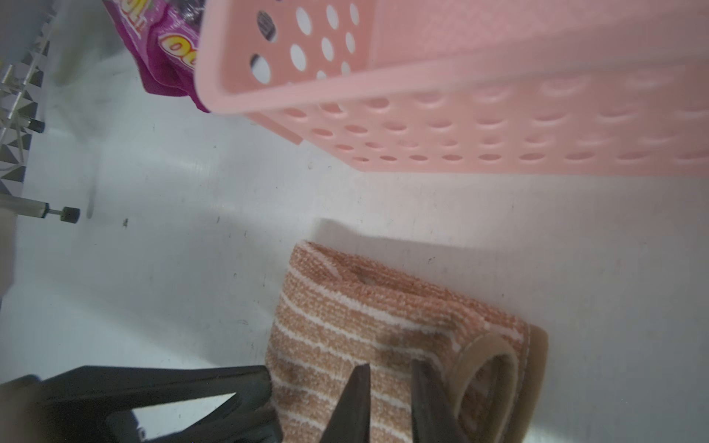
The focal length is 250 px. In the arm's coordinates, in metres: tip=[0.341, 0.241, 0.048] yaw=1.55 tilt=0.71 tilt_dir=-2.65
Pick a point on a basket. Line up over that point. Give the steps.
Basket: at (508, 86)
Going straight down, the gripper lands at: (384, 360)
Error right in the picture ≈ 0.045 m
Error up in the picture ≈ 0.077 m
Picture right, in the arm's axes = (cos(yaw), sin(yaw)) = (cos(1.55), sin(1.55)) = (0.021, 1.000)
Picture up, in the arm's axes = (-sin(yaw), cos(yaw)) = (-1.000, 0.021)
Move = error right · picture right + error up · picture up = 0.045 · (0.021, 1.000) + 0.077 · (-1.000, 0.021) = (-0.076, 0.047) m
Target = tip + move = (0.341, 0.241) + (-0.076, 0.047) = (0.265, 0.288) m
Distance to move = √((-0.076)² + 0.047²) = 0.089 m
Already lined up (within 0.02 m)? 0.089 ≥ 0.02, so no
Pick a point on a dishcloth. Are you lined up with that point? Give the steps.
Dishcloth: at (358, 312)
Going straight down, the gripper lands at: (384, 360)
Error right in the picture ≈ -0.011 m
Error up in the picture ≈ 0.017 m
Picture right, in the arm's axes = (cos(yaw), sin(yaw)) = (cos(1.55), sin(1.55)) = (0.021, 1.000)
Picture up, in the arm's axes = (-sin(yaw), cos(yaw)) = (-1.000, 0.021)
Move = error right · picture right + error up · picture up = -0.011 · (0.021, 1.000) + 0.017 · (-1.000, 0.021) = (-0.017, -0.011) m
Target = tip + move = (0.341, 0.241) + (-0.017, -0.011) = (0.324, 0.230) m
Distance to move = √((-0.017)² + (-0.011)²) = 0.02025 m
Lined up (within 0.02 m)? 0.02025 ≥ 0.02, so no
